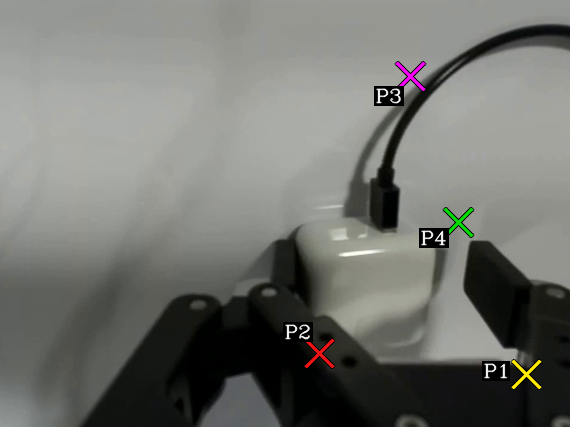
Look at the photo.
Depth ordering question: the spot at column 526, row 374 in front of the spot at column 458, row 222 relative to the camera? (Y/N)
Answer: Y.
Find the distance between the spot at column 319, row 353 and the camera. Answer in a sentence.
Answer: It's 8.9 centimeters away.
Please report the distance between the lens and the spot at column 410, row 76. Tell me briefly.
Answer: Roughly 15.0 centimeters.
